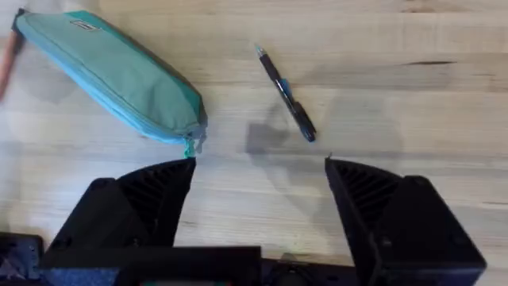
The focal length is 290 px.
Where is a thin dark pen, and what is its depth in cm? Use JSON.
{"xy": [286, 94], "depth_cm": 37.4}
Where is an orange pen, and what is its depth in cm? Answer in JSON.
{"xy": [11, 49], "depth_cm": 41.6}
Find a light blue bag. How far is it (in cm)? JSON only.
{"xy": [111, 75], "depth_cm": 31.7}
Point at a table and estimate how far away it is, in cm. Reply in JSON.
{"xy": [413, 71], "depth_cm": 35.9}
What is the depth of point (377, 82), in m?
0.366
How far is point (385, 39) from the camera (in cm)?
35.8
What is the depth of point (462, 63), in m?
0.351
